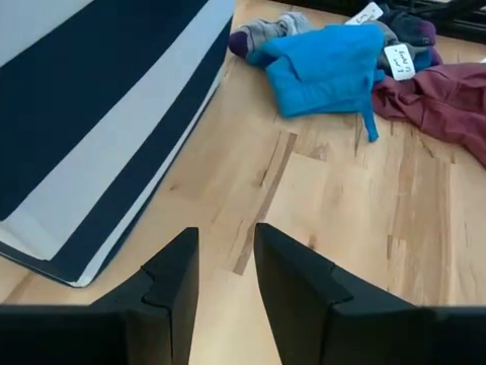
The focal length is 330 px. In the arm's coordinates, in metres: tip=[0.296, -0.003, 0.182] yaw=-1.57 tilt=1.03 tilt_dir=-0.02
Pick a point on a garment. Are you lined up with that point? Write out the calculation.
Garment: pixel (459, 99)
Where the gripper would land if lowered straight down: (205, 361)
Gap right in the picture ≈ 0.307 m
Gap up in the picture ≈ 0.274 m
Picture right, in the arm's axes = (cos(yaw), sin(yaw)) = (cos(-1.57), sin(-1.57)) = (0.001, -1.000)
Picture up, in the arm's axes = (-sin(yaw), cos(yaw)) = (1.000, 0.001)
Move = gap right × picture right + gap up × picture up = 0.307 × (0.001, -1.000) + 0.274 × (1.000, 0.001) = (0.274, -0.307) m
Target = tip + move = (0.296, -0.003) + (0.274, -0.307) = (0.570, -0.310) m
Length of the move = √(0.274² + (-0.307)²) = 0.411 m
Lined up (within 0.02 m)? 0.411 ≥ 0.02, so no
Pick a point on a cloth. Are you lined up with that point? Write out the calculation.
Cloth: pixel (322, 80)
Where the gripper would land if lowered straight down: (205, 361)
Gap right in the picture ≈ 0.144 m
Gap up in the picture ≈ 0.301 m
Picture right, in the arm's axes = (cos(yaw), sin(yaw)) = (cos(-1.57), sin(-1.57)) = (0.001, -1.000)
Picture up, in the arm's axes = (-sin(yaw), cos(yaw)) = (1.000, 0.001)
Move = gap right × picture right + gap up × picture up = 0.144 × (0.001, -1.000) + 0.301 × (1.000, 0.001) = (0.301, -0.144) m
Target = tip + move = (0.296, -0.003) + (0.301, -0.144) = (0.597, -0.147) m
Length of the move = √(0.301² + (-0.144)²) = 0.334 m
Lined up (within 0.02 m)? 0.334 ≥ 0.02, so no
